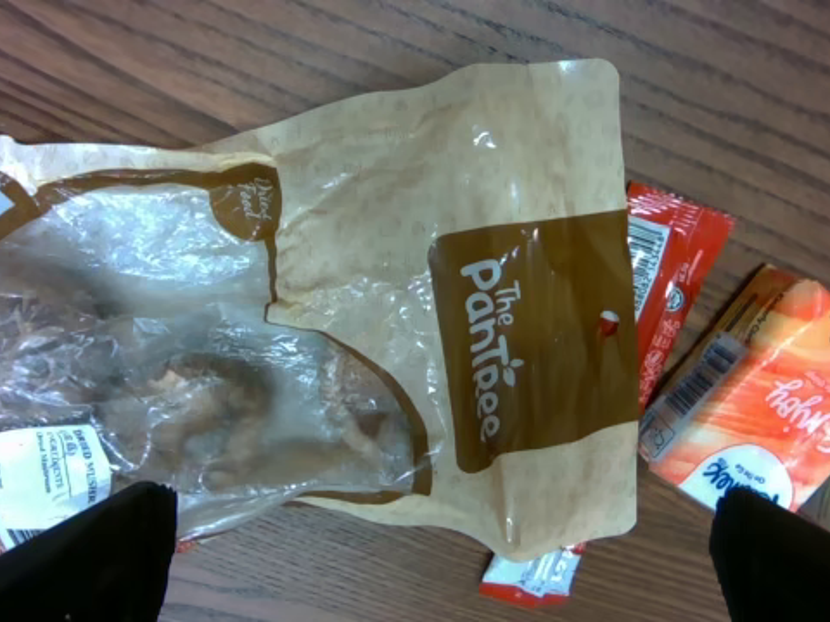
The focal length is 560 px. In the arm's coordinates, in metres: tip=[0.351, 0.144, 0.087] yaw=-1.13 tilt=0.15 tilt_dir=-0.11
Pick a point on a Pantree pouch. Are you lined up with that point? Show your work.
Pantree pouch: pixel (291, 308)
Going straight down, the gripper lands at: (428, 365)
Gap right in the picture ≈ -0.039 m
Gap up in the picture ≈ 0.014 m
Picture right, in the arm's axes = (cos(yaw), sin(yaw)) = (cos(-1.13), sin(-1.13)) = (0.427, -0.904)
Picture up, in the arm's axes = (-sin(yaw), cos(yaw)) = (0.904, 0.427)
Move = gap right × picture right + gap up × picture up = -0.039 × (0.427, -0.904) + 0.014 × (0.904, 0.427) = (-0.004, 0.041) m
Target = tip + move = (0.351, 0.144) + (-0.004, 0.041) = (0.347, 0.185) m
Distance to move = √((-0.004)² + 0.041²) = 0.041 m
Lined up (within 0.02 m)? 0.041 ≥ 0.02, so no
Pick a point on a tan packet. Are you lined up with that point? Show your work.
Tan packet: pixel (426, 199)
Going straight down, the gripper lands at: (428, 365)
Gap right in the picture ≈ 0.000 m
Gap up in the picture ≈ 0.044 m
Picture right, in the arm's axes = (cos(yaw), sin(yaw)) = (cos(-1.13), sin(-1.13)) = (0.427, -0.904)
Picture up, in the arm's axes = (-sin(yaw), cos(yaw)) = (0.904, 0.427)
Move = gap right × picture right + gap up × picture up = 0.000 × (0.427, -0.904) + 0.044 × (0.904, 0.427) = (0.040, 0.019) m
Target = tip + move = (0.351, 0.144) + (0.040, 0.019) = (0.391, 0.163) m
Distance to move = √(0.040² + 0.019²) = 0.044 m
Lined up (within 0.02 m)? 0.044 ≥ 0.02, so no
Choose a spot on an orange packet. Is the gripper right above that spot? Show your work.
Orange packet: pixel (787, 386)
Going straight down, the gripper lands at: (428, 365)
Gap right in the picture ≈ 0.107 m
Gap up in the picture ≈ -0.010 m
Picture right, in the arm's axes = (cos(yaw), sin(yaw)) = (cos(-1.13), sin(-1.13)) = (0.427, -0.904)
Picture up, in the arm's axes = (-sin(yaw), cos(yaw)) = (0.904, 0.427)
Move = gap right × picture right + gap up × picture up = 0.107 × (0.427, -0.904) + (-0.010) × (0.904, 0.427) = (0.037, -0.101) m
Target = tip + move = (0.351, 0.144) + (0.037, -0.101) = (0.388, 0.043) m
Distance to move = √(0.037² + (-0.101)²) = 0.108 m
Lined up (within 0.02 m)? 0.108 ≥ 0.02, so no
